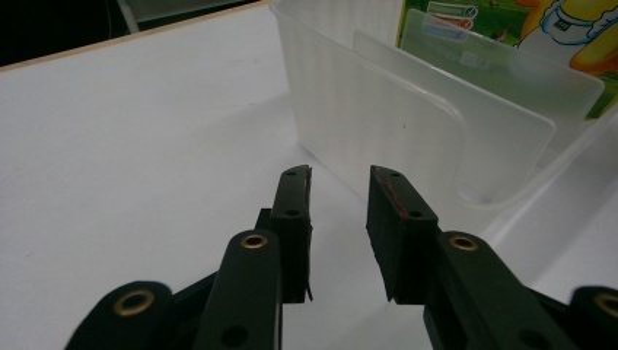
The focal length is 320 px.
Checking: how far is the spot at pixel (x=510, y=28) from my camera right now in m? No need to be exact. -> 0.19
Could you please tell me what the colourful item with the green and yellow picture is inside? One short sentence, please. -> It is inside a translucent plastic container.
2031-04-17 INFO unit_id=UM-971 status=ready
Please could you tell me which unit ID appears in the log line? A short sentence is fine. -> The unit ID in the log line is UM-971.
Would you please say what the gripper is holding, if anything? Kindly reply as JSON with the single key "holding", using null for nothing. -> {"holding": null}
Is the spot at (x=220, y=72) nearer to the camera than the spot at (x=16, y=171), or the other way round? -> spot at (x=16, y=171)
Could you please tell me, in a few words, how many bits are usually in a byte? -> Eight bits
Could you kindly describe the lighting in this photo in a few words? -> Rather dim, greyish indoor light
